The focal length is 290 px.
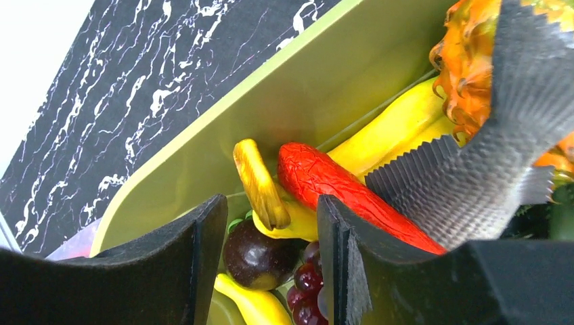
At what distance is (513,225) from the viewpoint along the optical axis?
17.6 centimetres

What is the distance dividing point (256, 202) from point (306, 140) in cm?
7.4

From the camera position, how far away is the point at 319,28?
0.137 metres

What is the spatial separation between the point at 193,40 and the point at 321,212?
14.05 inches

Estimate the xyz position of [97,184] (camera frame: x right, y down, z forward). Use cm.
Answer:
(-28.5, 2.9, 43.7)

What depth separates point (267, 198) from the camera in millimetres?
149

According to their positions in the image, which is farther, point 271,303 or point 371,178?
point 271,303

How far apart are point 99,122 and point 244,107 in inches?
15.95

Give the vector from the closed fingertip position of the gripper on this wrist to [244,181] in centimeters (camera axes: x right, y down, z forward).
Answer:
(-1.6, -0.8, 1.8)

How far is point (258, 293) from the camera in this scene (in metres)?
0.254

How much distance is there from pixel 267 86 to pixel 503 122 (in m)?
0.103

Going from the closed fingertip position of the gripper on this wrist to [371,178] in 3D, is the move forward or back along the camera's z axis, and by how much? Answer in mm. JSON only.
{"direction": "forward", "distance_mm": 28}

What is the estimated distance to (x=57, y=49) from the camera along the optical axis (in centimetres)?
52.9

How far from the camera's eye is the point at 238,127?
0.545ft

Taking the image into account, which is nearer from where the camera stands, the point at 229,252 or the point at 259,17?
the point at 229,252

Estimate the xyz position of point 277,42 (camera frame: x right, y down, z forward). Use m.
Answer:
(-0.012, -0.143, 0.341)

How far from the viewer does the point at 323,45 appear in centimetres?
14.3

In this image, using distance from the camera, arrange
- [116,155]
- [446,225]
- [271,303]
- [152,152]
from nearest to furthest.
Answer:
[446,225], [271,303], [152,152], [116,155]

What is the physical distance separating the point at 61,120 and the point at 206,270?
54.0 cm

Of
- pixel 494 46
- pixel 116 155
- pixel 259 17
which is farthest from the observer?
pixel 116 155

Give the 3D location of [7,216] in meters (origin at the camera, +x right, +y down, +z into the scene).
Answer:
(-0.505, 0.092, 0.525)

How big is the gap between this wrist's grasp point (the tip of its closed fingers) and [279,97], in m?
0.056

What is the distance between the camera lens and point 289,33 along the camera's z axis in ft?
1.105

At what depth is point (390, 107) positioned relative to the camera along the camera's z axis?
0.700 feet

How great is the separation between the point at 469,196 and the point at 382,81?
9.3 centimetres

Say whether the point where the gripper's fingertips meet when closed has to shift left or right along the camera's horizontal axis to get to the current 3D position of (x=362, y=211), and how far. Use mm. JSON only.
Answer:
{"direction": "right", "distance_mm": 50}

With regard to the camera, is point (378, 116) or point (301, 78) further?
point (378, 116)
